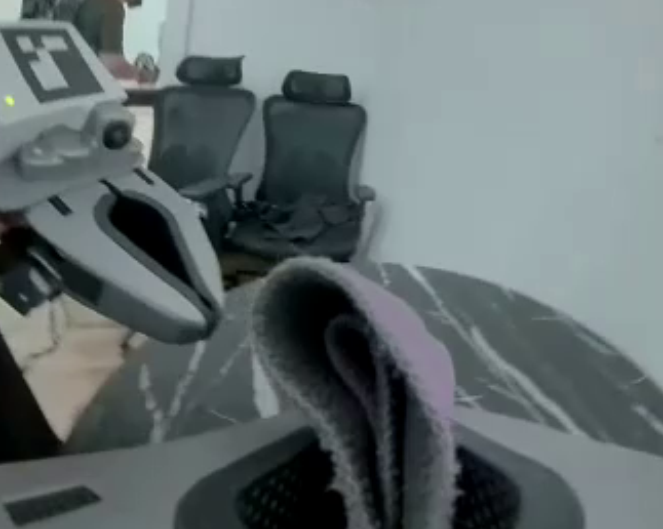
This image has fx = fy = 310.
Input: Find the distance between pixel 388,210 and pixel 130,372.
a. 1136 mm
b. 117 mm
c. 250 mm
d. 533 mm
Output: a. 1136 mm
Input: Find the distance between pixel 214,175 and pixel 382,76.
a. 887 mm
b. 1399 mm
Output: a. 887 mm
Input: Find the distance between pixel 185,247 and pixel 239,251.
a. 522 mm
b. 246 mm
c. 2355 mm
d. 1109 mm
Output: d. 1109 mm
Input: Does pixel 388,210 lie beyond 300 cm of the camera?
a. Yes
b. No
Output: b. No
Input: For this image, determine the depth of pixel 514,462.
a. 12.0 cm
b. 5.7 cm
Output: b. 5.7 cm
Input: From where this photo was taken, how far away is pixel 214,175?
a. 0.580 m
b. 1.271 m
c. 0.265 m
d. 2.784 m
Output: b. 1.271 m
